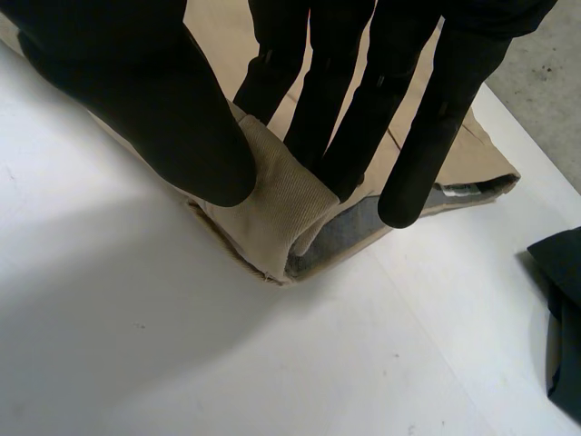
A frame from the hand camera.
Who's closer to the camera, the spot at pixel <410, 329> or the spot at pixel <106, 350>?
=> The spot at pixel <106, 350>
Which one is deeper in the image, the spot at pixel <285, 77> or the spot at pixel <504, 403>?
=> The spot at pixel <504, 403>
From where this photo was taken, how far away is the spot at pixel <511, 405>?
=> Approx. 217 mm
Determine the distance from the spot at pixel <106, 350> to the spot at pixel <511, 405>.
=> Approx. 232 mm
